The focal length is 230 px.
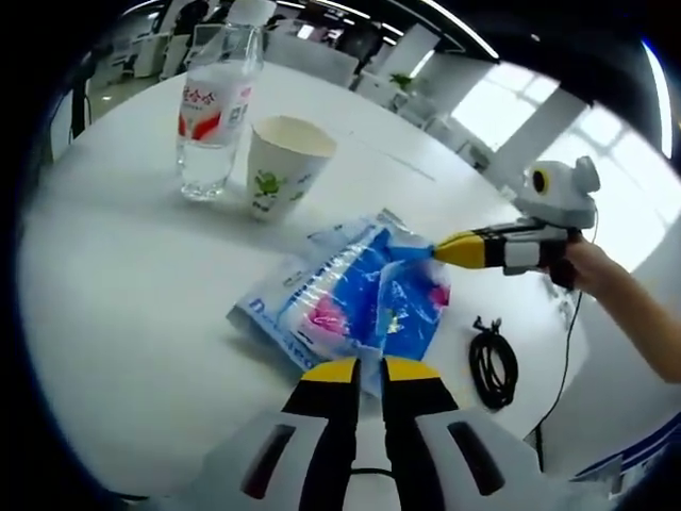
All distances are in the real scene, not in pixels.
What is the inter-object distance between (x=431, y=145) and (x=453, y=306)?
763 millimetres

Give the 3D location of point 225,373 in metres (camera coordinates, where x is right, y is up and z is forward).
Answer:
(-0.085, -0.068, 0.109)

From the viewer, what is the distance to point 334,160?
1.036 feet

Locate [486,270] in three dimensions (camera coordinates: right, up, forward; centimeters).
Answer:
(23.3, -1.5, 37.8)

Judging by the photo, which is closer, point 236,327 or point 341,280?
point 236,327

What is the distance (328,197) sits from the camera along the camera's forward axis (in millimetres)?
256

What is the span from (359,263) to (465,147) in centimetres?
319.4

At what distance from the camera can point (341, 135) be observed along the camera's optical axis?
0.388 m

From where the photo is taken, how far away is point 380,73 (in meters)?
3.553

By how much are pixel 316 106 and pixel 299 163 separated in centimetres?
42.2

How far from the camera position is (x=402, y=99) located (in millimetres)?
2499

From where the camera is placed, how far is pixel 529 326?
14.66 inches

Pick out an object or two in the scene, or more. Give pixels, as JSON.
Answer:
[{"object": "round white table", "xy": [117, 277]}, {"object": "coiled black cable", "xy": [490, 362]}]

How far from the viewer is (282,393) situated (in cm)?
12.1

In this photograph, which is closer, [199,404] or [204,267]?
[199,404]

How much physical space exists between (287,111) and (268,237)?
0.329m

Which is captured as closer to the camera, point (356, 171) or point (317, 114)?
point (356, 171)

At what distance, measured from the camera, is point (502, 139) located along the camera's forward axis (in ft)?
7.775
